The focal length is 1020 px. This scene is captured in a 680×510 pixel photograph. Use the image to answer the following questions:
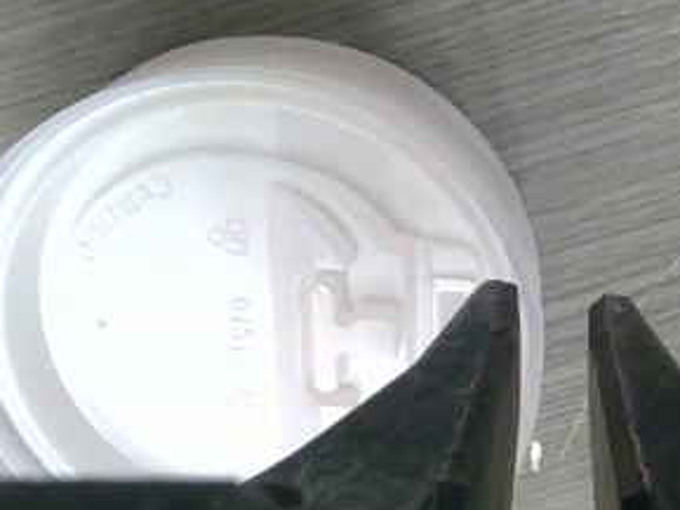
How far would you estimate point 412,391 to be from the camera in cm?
10.6

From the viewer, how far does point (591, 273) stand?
21.0 cm

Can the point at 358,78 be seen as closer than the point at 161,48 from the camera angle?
Yes

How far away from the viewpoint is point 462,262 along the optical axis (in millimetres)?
154

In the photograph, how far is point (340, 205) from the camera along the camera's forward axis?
0.155 m

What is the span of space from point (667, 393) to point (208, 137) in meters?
0.084

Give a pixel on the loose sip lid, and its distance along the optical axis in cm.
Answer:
[236, 264], 16.0 cm

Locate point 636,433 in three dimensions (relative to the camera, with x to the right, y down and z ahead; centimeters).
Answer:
(2.7, 1.6, 9.0)

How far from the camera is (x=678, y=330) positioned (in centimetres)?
21.5

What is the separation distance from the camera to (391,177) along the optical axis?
154mm

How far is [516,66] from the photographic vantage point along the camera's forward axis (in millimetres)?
192

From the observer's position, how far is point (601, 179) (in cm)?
20.1

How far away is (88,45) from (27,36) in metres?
0.010

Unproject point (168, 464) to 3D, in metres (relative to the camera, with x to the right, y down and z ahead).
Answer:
(-0.027, 0.034, 0.180)

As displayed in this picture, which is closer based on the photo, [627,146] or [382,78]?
[382,78]

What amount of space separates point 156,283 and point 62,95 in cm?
5.4

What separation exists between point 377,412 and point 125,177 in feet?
0.249
